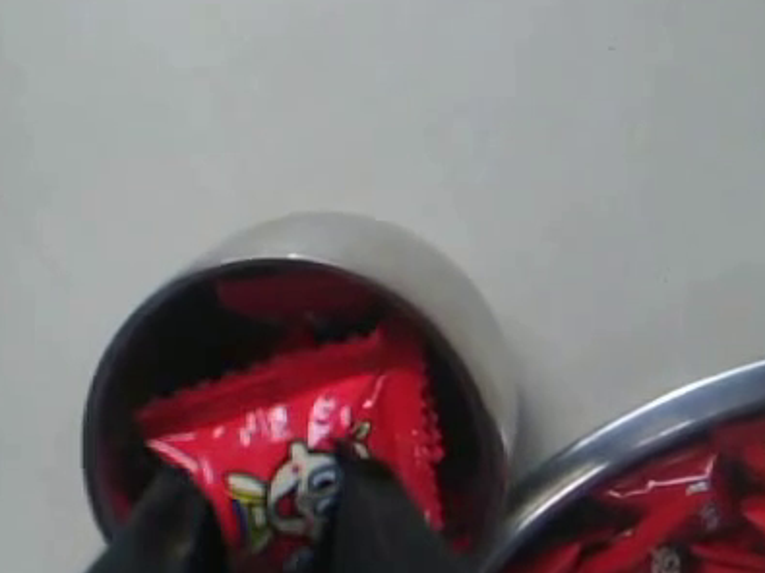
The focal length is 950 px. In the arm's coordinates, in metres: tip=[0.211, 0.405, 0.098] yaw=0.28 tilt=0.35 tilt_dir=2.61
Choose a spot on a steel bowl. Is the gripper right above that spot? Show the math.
Steel bowl: at (163, 343)
Going straight down, the gripper lands at: (275, 526)
Offset right in the picture ≈ -0.029 m
Offset up in the picture ≈ 0.015 m
Picture right, in the arm's axes = (cos(yaw), sin(yaw)) = (cos(0.28), sin(0.28)) = (0.961, 0.276)
Picture up, in the arm's axes = (-sin(yaw), cos(yaw)) = (-0.276, 0.961)
Move = offset right × picture right + offset up × picture up = -0.029 × (0.961, 0.276) + 0.015 × (-0.276, 0.961) = (-0.032, 0.006) m
Goal = tip + move = (0.211, 0.405) + (-0.032, 0.006) = (0.179, 0.411) m
Length of the move = √((-0.032)² + 0.006²) = 0.033 m
Lined up (within 0.02 m)? 0.033 ≥ 0.02, so no
